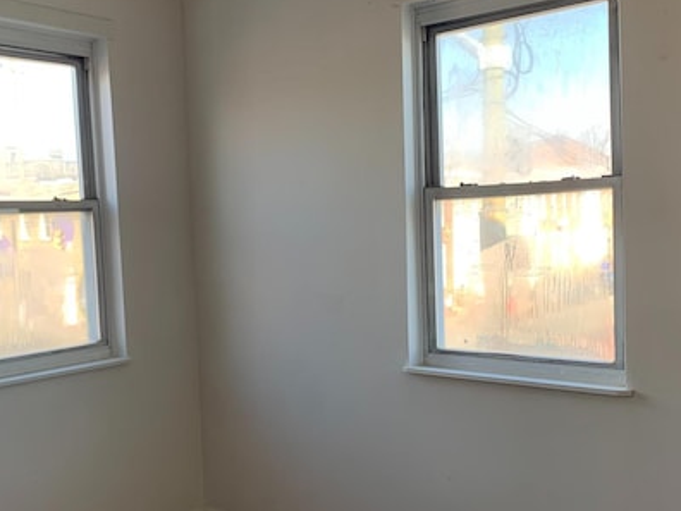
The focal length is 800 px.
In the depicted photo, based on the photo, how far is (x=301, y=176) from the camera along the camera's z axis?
354 cm

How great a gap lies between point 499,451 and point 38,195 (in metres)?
2.21

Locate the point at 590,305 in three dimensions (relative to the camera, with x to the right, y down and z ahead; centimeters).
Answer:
(89, 18, 284)

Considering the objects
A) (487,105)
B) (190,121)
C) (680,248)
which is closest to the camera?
(680,248)

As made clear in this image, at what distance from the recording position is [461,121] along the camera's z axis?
3161 mm

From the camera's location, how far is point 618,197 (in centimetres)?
274

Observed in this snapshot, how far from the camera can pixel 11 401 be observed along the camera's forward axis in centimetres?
323

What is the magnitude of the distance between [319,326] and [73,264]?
1.15m

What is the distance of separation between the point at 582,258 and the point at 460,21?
1043 millimetres

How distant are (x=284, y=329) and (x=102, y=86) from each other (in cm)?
138

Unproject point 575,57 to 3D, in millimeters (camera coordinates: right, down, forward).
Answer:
(829, -698, 2849)

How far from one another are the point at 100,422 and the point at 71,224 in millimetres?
904

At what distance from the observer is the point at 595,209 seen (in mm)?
2809

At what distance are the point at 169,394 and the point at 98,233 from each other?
34.0 inches

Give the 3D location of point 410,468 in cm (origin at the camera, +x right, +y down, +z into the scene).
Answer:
(29, 88, 326)

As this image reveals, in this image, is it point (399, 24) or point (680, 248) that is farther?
point (399, 24)

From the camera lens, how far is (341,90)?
133 inches

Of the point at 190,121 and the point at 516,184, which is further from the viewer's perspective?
the point at 190,121

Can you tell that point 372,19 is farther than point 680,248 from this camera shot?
Yes

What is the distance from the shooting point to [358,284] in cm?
338

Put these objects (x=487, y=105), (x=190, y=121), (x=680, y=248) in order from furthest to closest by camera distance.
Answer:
(x=190, y=121), (x=487, y=105), (x=680, y=248)

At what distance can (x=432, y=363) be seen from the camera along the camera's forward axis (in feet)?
10.7

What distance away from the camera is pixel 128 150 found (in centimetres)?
368
